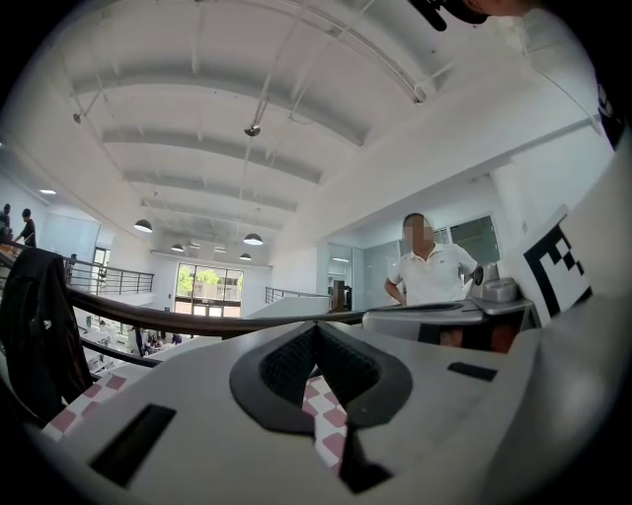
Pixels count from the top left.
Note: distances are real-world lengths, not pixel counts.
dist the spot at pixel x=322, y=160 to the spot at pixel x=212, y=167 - 8.6 feet.
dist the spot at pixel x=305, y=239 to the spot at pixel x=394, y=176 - 8.5 feet.
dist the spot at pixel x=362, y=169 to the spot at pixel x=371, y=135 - 2.0 feet.
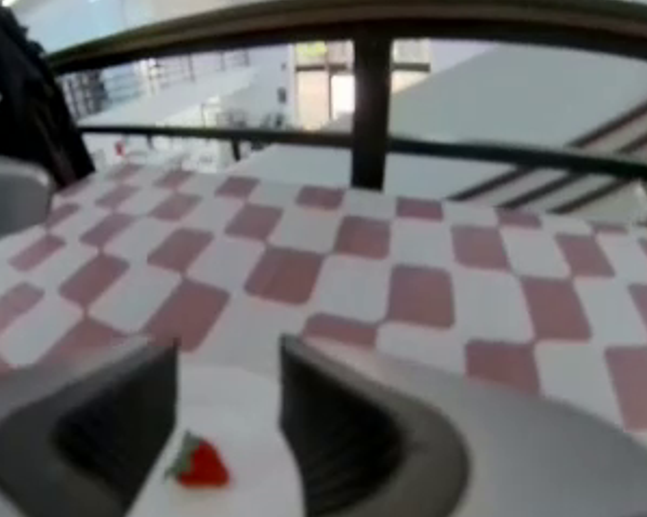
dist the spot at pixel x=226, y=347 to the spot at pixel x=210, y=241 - 0.5 feet.
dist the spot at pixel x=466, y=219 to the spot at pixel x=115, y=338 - 1.4 feet.
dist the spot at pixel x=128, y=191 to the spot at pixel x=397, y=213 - 1.4 feet.
